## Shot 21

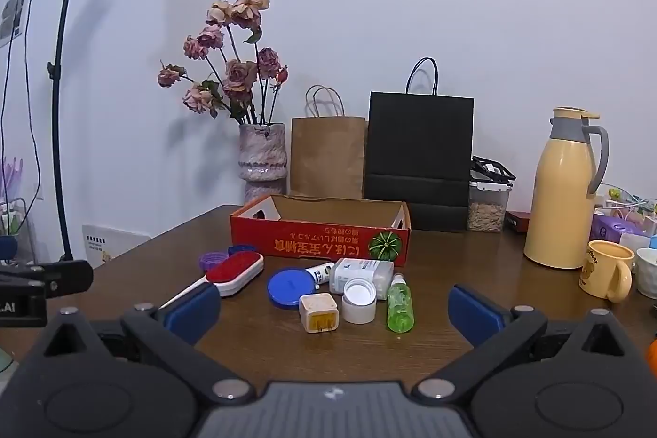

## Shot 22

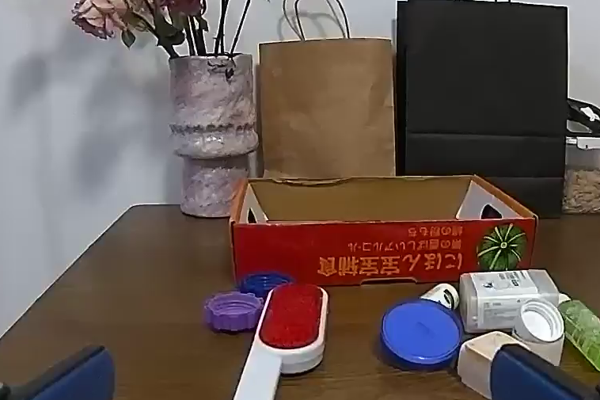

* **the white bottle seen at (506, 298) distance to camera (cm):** 48.1
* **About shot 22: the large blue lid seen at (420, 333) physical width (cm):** 6.7
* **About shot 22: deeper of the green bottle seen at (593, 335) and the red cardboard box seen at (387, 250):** red cardboard box
